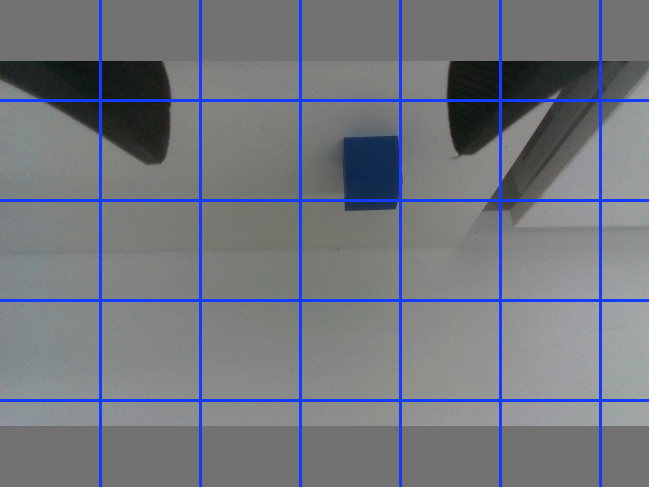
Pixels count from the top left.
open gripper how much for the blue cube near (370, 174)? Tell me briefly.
It's about 5.2 cm across.
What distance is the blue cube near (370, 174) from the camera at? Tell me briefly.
Roughly 40.7 cm.
